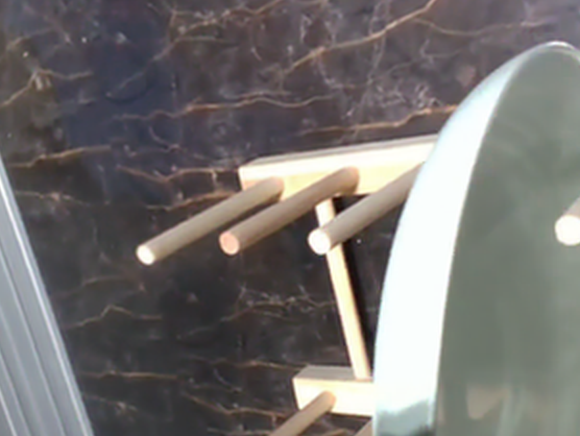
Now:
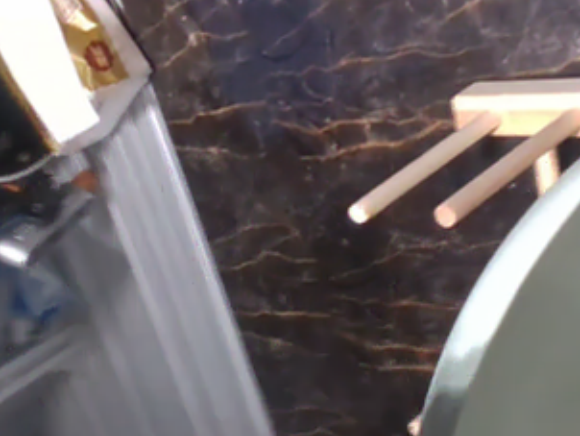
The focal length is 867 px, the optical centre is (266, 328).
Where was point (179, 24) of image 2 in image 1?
[21, 60]
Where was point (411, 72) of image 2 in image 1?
[258, 120]
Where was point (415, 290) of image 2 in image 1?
[263, 350]
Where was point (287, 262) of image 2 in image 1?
[132, 318]
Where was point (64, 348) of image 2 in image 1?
out of view
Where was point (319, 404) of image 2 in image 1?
out of view
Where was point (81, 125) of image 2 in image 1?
out of view
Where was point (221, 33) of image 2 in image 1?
[64, 72]
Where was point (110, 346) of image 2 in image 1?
out of view
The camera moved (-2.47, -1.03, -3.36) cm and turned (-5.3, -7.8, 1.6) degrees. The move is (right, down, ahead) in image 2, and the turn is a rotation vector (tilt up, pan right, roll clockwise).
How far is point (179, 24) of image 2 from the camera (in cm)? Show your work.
Same point in image 1: (21, 60)
Lens distortion: small
Without the rotation = (21, 60) rotated by (5.3, 7.8, -1.6) degrees = (130, -16)
Parallax in x = 130 − 179 = -49 px
Pixels from centre = 130 − 266 = -136 px
Depth = (focal length × move right − pixels from centre × move ahead) / parallax = (867 × (-2.47) − (-136) × (-3.36)) / (-49) = (-2141.49 − 456.96) / (-49) = -2598.45 / (-49) = 53.0 cm
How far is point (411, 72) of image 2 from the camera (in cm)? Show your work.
Same point in image 1: (258, 120)
Lens distortion: small
Without the rotation = (258, 120) rotated by (5.3, 7.8, -1.6) degrees = (371, 30)
Parallax in y = 30 − 72 = -42 px
Pixels from centre = 30 − 328 = -298 px
Depth = (focal length × move down − pixels from centre × move ahead) / parallax = (867 × (-1.03) − (-298) × (-3.36)) / (-42) = (-893.01 − 1001.28) / (-42) = -1894.29 / (-42) = 45.1 cm
